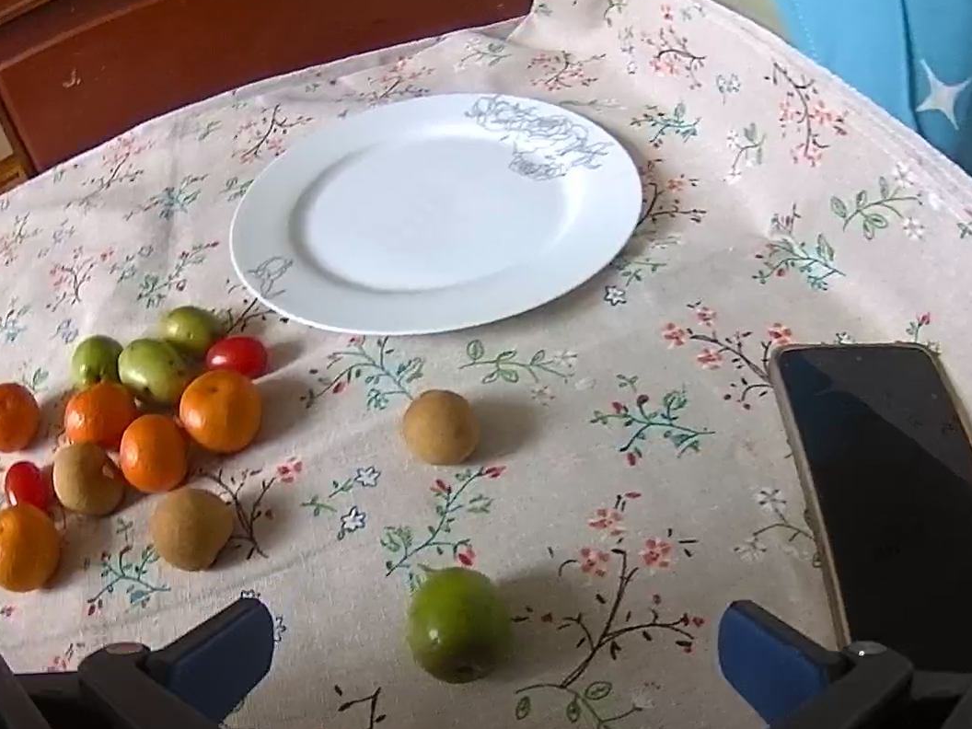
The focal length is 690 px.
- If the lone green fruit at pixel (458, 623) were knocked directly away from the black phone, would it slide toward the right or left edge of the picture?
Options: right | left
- left
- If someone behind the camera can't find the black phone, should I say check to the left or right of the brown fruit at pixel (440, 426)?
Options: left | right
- right
